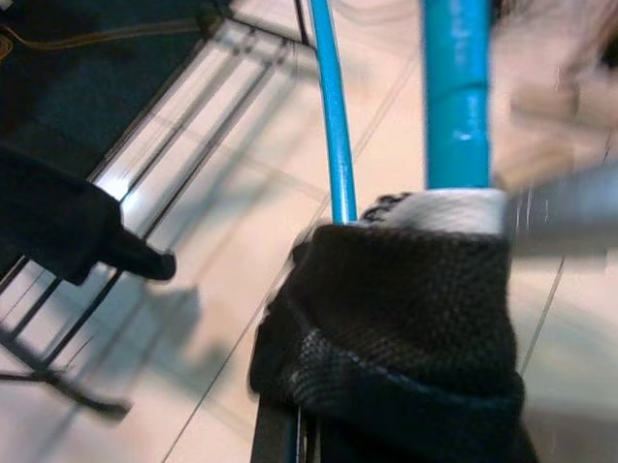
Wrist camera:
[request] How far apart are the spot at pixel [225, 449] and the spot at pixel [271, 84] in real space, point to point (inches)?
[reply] 36.0 inches.
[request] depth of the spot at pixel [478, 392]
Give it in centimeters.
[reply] 6.6 centimeters.
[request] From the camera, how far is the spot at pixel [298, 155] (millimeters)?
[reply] 1012 millimeters.
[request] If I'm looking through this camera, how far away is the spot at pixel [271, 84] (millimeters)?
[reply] 1118 millimeters.
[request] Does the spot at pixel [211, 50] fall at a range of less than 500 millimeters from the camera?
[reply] No.
